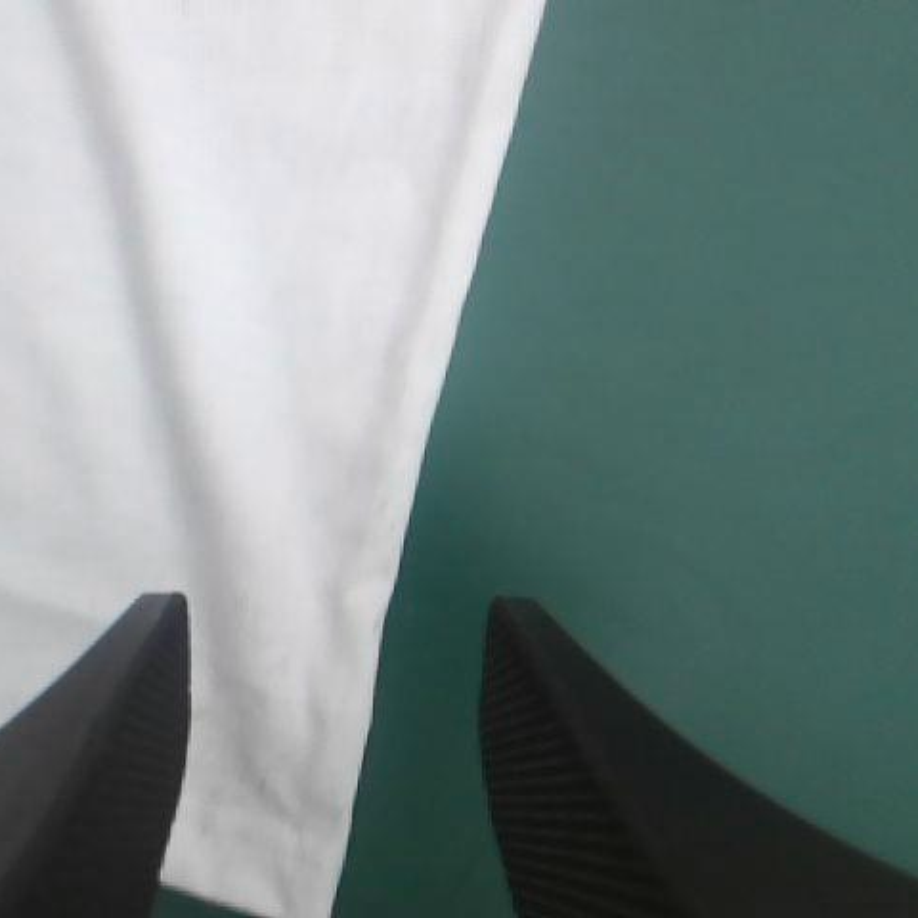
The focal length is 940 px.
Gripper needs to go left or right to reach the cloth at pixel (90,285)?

Left

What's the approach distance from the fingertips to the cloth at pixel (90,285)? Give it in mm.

132 millimetres

